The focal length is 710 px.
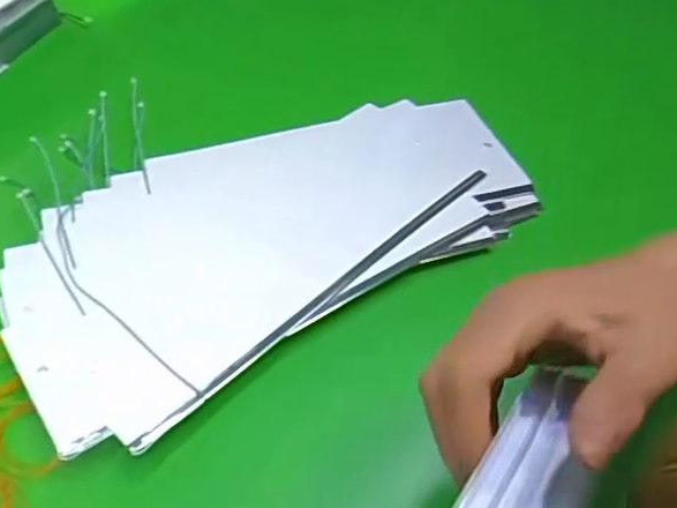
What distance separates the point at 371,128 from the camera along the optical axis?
548 millimetres

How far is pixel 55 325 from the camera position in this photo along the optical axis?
41.2 cm

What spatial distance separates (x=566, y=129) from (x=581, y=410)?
886mm

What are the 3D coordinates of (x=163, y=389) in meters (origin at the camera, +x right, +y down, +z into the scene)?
(-0.096, 0.075, 0.387)

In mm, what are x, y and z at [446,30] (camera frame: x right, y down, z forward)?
(133, -274, 879)

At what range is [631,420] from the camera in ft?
0.786

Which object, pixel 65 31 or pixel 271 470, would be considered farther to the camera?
pixel 65 31

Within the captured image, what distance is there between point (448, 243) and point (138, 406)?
215 millimetres

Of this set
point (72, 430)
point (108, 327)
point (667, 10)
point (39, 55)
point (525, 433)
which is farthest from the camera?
point (667, 10)

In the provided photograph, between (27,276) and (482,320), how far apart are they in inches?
11.56

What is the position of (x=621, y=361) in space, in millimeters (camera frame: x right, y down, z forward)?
(100, 38, 257)

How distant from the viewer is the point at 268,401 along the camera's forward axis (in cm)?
41.1

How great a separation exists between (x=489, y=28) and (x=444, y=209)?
50.0 cm

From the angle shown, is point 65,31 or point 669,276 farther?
point 65,31

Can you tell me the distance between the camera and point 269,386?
0.411 metres

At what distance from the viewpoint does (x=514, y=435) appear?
26.8 centimetres

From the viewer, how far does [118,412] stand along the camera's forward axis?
37.4 cm

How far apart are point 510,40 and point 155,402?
70.7cm

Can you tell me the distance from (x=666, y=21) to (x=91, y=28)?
0.721 meters

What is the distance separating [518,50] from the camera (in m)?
0.926

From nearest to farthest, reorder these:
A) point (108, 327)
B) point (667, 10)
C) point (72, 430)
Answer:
1. point (72, 430)
2. point (108, 327)
3. point (667, 10)

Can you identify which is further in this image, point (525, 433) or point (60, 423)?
point (60, 423)

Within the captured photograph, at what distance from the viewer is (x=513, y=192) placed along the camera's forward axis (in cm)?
49.7
